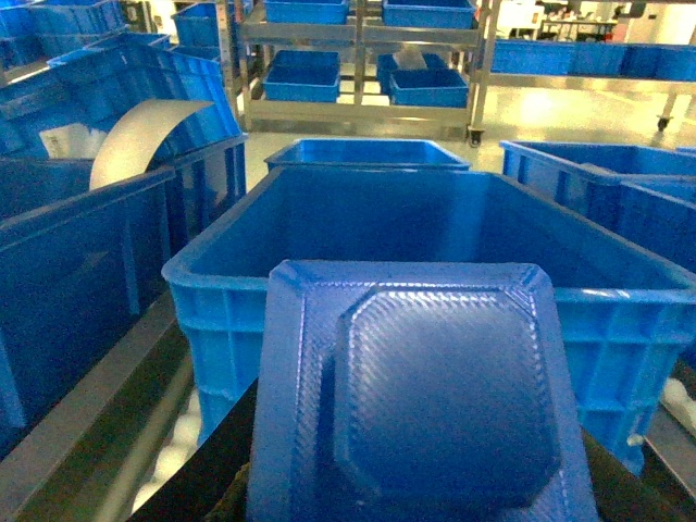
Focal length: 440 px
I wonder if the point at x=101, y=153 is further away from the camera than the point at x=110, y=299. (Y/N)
Y
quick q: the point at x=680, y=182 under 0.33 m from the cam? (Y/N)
N
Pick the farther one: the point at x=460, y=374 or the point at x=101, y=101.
the point at x=101, y=101
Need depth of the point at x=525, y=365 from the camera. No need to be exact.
about 0.06 m
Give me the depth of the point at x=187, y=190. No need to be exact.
about 0.70 m
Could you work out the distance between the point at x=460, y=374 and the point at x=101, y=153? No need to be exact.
about 0.65 m
